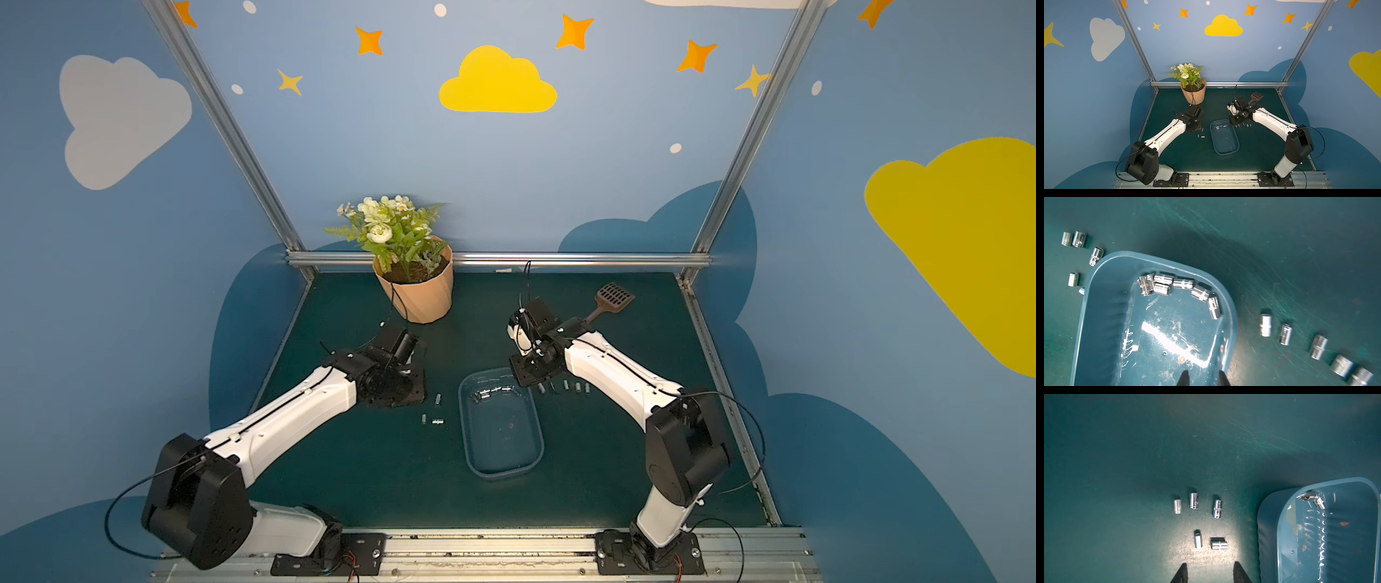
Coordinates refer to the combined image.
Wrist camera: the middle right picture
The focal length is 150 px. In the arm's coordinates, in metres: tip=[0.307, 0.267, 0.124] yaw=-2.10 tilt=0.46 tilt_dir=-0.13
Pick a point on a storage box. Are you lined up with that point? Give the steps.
Storage box: at (1100, 331)
Going straight down, the gripper lands at: (1215, 337)
Gap right in the picture ≈ -0.138 m
Gap up in the picture ≈ 0.010 m
Picture right, in the arm's axes = (cos(yaw), sin(yaw)) = (cos(-2.10), sin(-2.10)) = (-0.505, -0.863)
Picture up, in the arm's axes = (-sin(yaw), cos(yaw)) = (0.863, -0.505)
Move = gap right * picture right + gap up * picture up = -0.138 * (-0.505, -0.863) + 0.010 * (0.863, -0.505) = (0.078, 0.114) m
Target = tip + move = (0.307, 0.267) + (0.078, 0.114) = (0.385, 0.381) m
Distance to move = sqrt(0.078^2 + 0.114^2) = 0.138 m
Lined up (within 0.02 m)? 0.138 >= 0.02, so no
